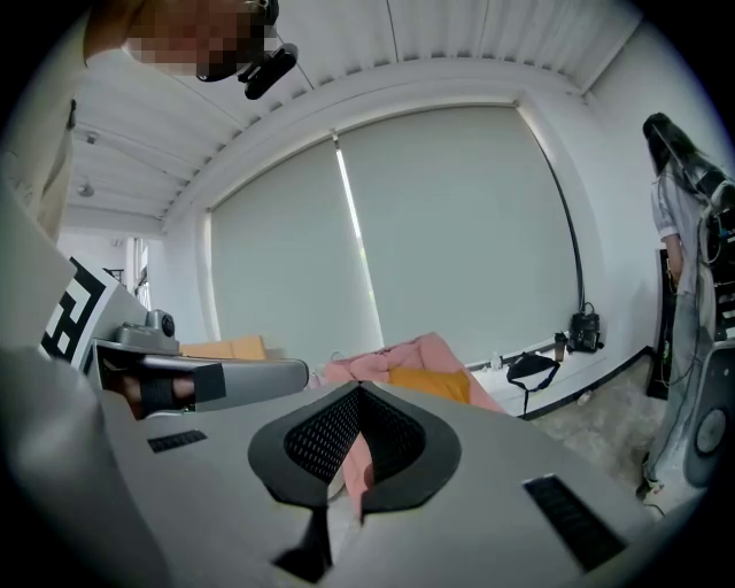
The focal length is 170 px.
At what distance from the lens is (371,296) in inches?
47.37

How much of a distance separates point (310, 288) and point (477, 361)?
134.9 centimetres

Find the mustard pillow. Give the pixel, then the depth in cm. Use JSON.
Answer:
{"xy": [431, 385], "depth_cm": 64.2}

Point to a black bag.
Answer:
[532,366]

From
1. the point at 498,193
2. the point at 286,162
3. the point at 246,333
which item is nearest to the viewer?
the point at 498,193

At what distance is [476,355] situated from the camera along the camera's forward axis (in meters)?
1.084

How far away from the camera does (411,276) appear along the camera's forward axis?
1138 mm

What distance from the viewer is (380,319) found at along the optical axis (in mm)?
1198

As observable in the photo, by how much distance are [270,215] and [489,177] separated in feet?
5.803

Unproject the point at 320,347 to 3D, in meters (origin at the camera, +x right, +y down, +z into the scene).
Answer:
(-0.361, 0.441, 1.303)

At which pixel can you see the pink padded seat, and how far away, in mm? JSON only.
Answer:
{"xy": [366, 369], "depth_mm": 788}

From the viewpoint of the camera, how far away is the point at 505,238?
99.3 centimetres

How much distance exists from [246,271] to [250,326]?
1.677ft

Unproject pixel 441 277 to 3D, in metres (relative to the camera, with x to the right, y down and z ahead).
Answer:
(0.496, -0.093, 1.100)

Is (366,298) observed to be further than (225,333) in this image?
No

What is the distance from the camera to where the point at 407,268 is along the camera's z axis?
114.0 cm

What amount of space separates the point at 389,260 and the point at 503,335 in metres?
0.988

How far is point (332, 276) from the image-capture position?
1.247 metres

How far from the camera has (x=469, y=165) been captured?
0.994m
